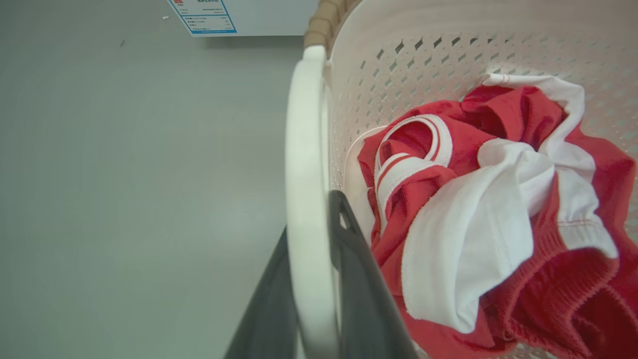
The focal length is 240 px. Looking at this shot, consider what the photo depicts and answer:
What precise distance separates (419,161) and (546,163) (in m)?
0.07

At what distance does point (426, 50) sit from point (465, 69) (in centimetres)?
4.0

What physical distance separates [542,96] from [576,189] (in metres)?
0.09

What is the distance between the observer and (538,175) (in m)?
0.13

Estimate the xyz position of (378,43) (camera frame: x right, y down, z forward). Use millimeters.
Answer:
(35, -87, 141)

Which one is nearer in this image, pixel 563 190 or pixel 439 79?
pixel 563 190

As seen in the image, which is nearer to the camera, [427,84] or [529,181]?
[529,181]

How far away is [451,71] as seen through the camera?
17.4 cm

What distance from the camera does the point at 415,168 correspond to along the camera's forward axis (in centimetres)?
13.9

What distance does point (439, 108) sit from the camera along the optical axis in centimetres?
18.7

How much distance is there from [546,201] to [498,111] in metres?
0.07

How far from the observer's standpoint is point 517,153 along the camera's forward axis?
13.5 centimetres

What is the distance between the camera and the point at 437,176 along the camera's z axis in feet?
0.46

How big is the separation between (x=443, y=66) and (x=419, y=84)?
1.9cm

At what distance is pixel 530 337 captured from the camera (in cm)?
13.1

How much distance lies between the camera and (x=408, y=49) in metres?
0.15

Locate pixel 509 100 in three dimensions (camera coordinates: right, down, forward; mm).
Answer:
(139, -66, 172)

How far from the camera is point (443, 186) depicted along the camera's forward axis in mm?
135

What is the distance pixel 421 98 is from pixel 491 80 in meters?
0.05

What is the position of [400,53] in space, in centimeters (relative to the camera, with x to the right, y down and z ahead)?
(5.3, -8.9, 15.4)
